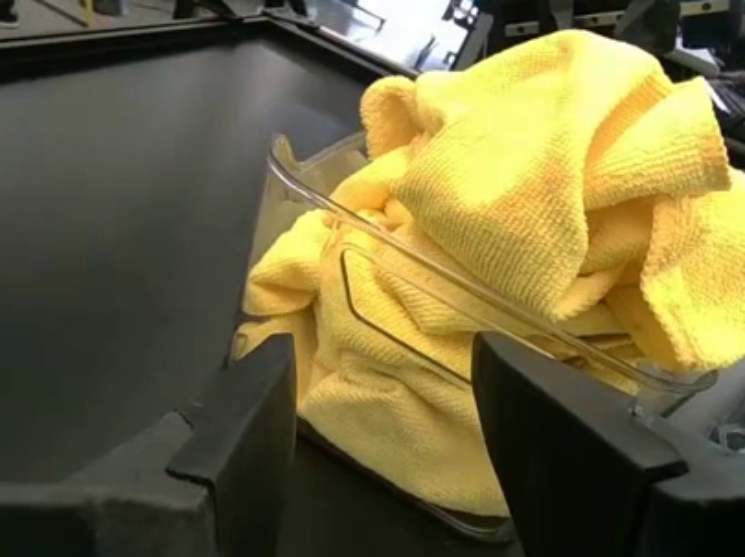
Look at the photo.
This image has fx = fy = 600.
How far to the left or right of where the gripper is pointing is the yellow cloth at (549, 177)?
It's 57 mm right.
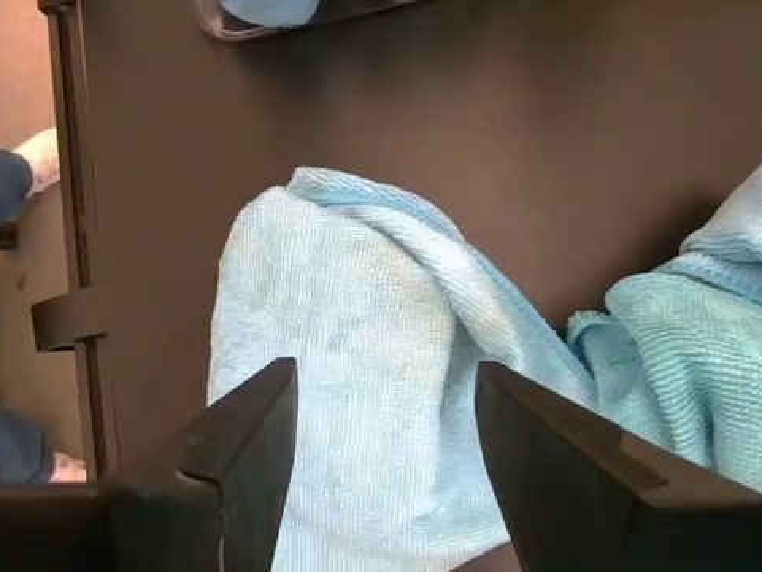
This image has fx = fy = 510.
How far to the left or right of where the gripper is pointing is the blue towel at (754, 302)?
It's 120 mm right.
